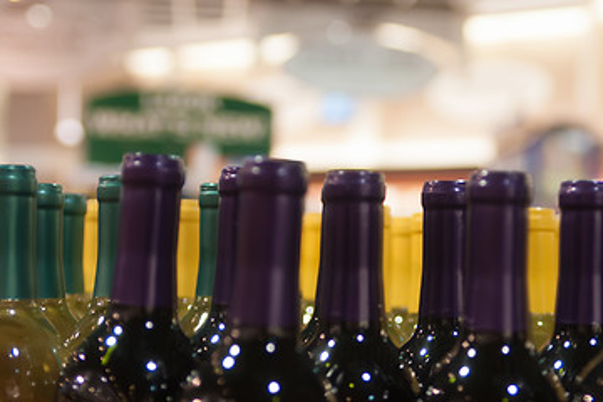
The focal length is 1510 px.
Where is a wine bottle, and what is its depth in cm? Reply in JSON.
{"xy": [583, 278], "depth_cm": 81.4}
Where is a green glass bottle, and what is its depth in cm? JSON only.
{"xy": [103, 258], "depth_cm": 87.2}
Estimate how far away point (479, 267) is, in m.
0.728
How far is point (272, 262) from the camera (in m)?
0.710
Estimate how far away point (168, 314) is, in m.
0.798
